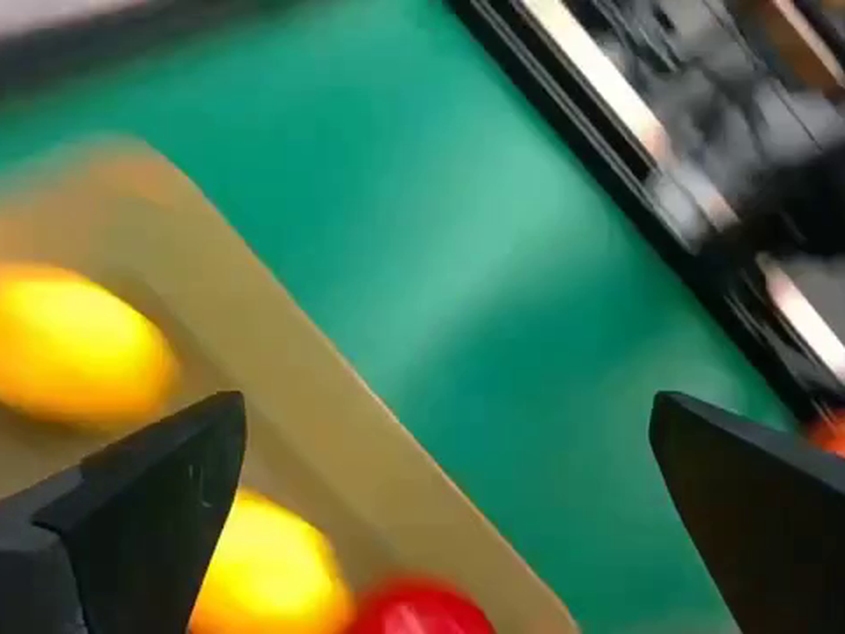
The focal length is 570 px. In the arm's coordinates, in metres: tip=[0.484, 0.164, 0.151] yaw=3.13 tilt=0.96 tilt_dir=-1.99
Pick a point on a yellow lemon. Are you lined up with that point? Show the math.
Yellow lemon: pixel (53, 346)
Spot straight below the gripper: (272, 514)
Error right in the picture ≈ -0.076 m
Error up in the picture ≈ 0.040 m
Picture right, in the arm's axes = (cos(yaw), sin(yaw)) = (cos(3.13), sin(3.13)) = (-1.000, 0.012)
Picture up, in the arm's axes = (-sin(yaw), cos(yaw)) = (-0.012, -1.000)
Move = error right * picture right + error up * picture up = -0.076 * (-1.000, 0.012) + 0.040 * (-0.012, -1.000) = (0.076, -0.041) m
New position = tip + move = (0.484, 0.164) + (0.076, -0.041) = (0.560, 0.123) m
Length of the move = sqrt(0.076^2 + (-0.041)^2) = 0.086 m
Lined up (within 0.02 m)? 0.086 >= 0.02, so no
